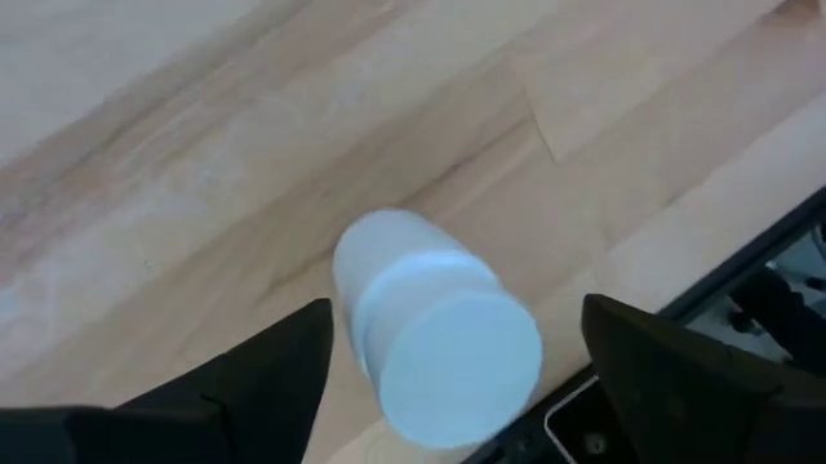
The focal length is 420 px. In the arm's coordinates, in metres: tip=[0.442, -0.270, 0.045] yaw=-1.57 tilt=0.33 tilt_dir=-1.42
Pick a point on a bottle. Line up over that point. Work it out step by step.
Bottle: pixel (433, 328)
Going straight down, the gripper lands at: (455, 308)
Gap right in the image ≈ -0.016 m
Gap up in the image ≈ 0.010 m, after correcting for the viewing angle (in raw pixels, the point is below the landing spot)
Image right, in the arm's axes = (cos(yaw), sin(yaw)) = (cos(-1.57), sin(-1.57)) = (0.001, -1.000)
Image up, in the arm's axes = (-sin(yaw), cos(yaw)) = (1.000, 0.001)
Move = gap right × image right + gap up × image up = -0.016 × (0.001, -1.000) + 0.010 × (1.000, 0.001) = (0.010, 0.016) m
Goal = tip + move = (0.442, -0.270) + (0.010, 0.016) = (0.452, -0.254) m
Length of the move = √(0.010² + 0.016²) = 0.019 m
Lined up to begin with (within 0.02 m)? 0.019 < 0.02, so yes
